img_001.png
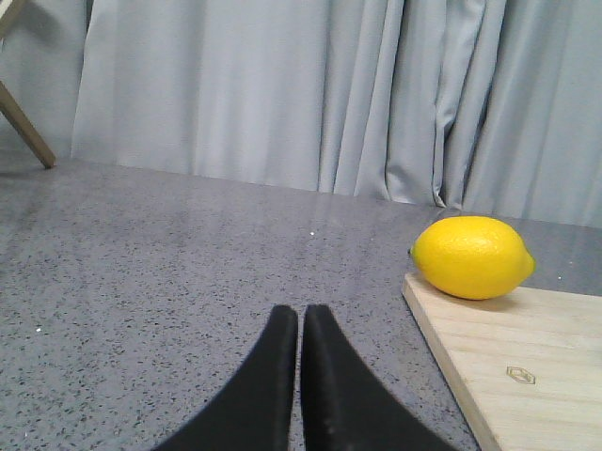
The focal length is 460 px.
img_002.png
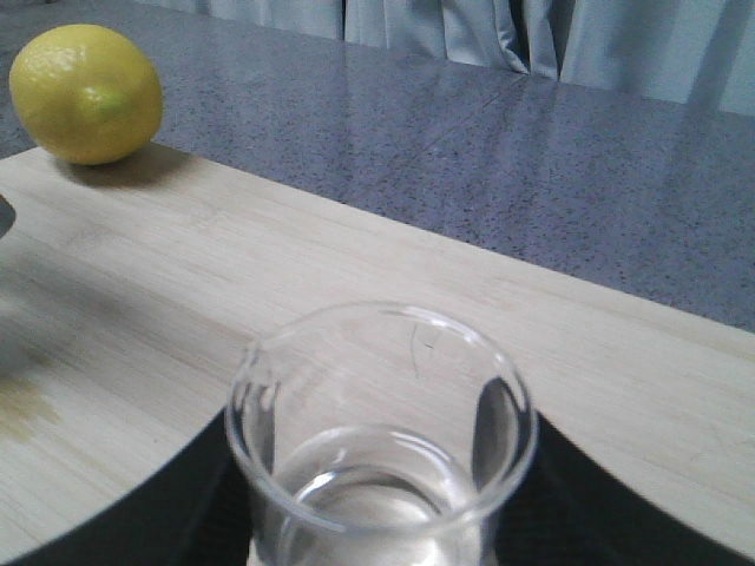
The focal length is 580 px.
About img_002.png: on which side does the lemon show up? Left
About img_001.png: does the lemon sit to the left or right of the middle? Right
